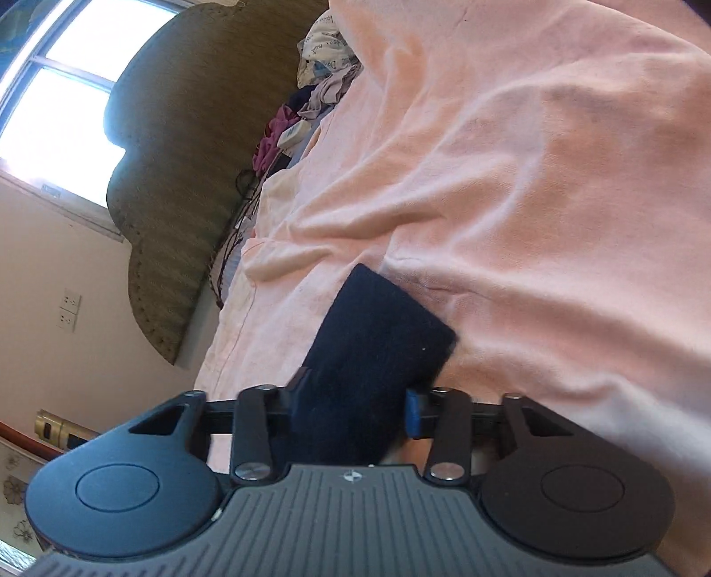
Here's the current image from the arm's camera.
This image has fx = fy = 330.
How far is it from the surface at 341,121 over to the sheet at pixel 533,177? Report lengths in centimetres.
Approx. 27.2 cm.
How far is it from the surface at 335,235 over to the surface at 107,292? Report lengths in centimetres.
Approx. 126.4 cm.
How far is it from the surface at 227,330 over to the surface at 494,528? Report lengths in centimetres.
Approx. 44.1 cm.
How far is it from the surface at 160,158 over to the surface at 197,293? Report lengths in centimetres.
Approx. 55.8 cm.
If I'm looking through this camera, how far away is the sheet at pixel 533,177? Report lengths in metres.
Approx. 0.099 m.
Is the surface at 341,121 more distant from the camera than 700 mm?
No.
